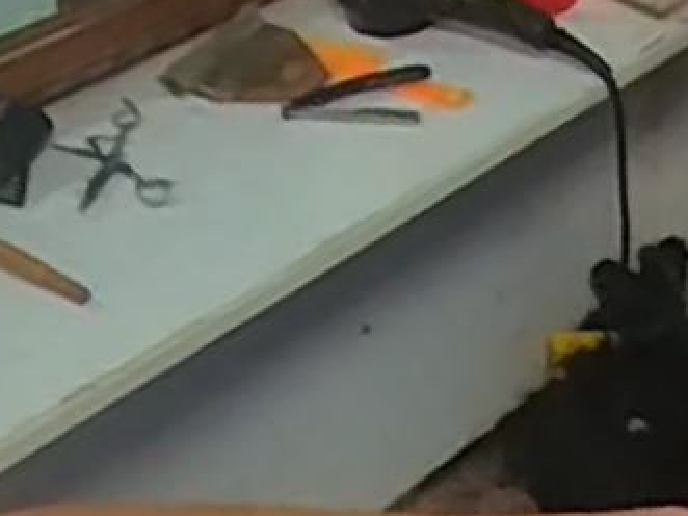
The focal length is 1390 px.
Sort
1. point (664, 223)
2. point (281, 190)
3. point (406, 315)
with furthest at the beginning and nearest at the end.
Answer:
point (664, 223) > point (406, 315) > point (281, 190)

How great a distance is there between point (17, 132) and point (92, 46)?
113 millimetres

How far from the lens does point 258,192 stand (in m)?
1.123

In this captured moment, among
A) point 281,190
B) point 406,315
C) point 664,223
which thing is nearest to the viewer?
point 281,190

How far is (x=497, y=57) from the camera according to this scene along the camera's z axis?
120.7 cm

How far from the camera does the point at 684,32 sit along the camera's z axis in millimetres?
1223

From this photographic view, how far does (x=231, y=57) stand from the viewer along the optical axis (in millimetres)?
1277

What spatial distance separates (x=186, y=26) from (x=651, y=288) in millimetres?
942

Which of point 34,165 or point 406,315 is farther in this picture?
point 406,315

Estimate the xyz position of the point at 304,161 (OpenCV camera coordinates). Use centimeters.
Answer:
(-3.1, -7.8, 113.7)

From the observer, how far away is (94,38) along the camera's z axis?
1.192m

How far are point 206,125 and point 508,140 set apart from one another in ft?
0.825

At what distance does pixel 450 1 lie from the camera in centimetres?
125.3

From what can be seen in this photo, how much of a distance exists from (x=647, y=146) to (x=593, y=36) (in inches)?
24.15

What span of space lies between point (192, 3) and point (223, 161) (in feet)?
0.622

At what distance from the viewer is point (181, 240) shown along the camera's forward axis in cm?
108.9

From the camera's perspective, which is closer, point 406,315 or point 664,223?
point 406,315

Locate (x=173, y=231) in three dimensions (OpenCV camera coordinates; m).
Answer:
(-0.128, -0.020, 1.089)

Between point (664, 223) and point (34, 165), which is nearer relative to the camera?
point (34, 165)

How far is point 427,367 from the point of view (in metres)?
1.798

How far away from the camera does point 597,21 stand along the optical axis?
1254 mm

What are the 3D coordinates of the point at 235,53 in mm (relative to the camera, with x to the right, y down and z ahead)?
(-97, -186, 1276)

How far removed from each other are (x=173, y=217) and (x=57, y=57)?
189 millimetres
